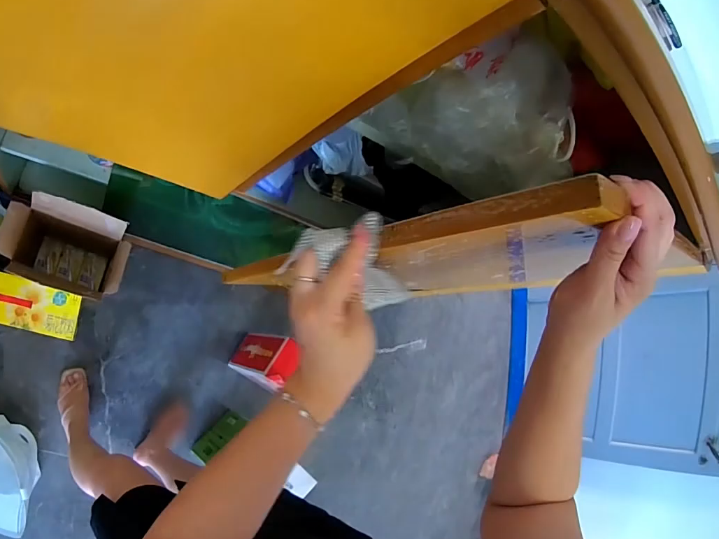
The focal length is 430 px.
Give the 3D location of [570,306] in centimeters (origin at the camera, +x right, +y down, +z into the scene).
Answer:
(12.8, 2.1, 23.6)

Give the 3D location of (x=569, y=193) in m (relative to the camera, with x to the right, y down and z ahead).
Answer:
(0.103, -0.036, 0.190)

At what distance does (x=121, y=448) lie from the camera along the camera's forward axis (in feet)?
3.19

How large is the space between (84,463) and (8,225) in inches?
19.45

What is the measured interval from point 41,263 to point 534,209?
43.50 inches

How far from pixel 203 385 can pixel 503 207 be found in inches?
44.37

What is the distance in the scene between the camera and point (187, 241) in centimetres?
115.8

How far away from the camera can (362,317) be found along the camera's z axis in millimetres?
315

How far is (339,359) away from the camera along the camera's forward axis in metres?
0.30

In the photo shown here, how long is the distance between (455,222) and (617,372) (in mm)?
1703

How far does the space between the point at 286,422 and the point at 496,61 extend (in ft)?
1.17

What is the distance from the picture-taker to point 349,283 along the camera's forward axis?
1.018 feet

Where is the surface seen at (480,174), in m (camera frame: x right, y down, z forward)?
(0.137, -0.104, 0.458)

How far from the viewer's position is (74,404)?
2.830 feet

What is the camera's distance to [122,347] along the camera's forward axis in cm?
104.6

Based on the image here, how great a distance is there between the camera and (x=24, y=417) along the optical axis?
85.8cm

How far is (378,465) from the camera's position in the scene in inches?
58.75

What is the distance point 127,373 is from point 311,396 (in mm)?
957
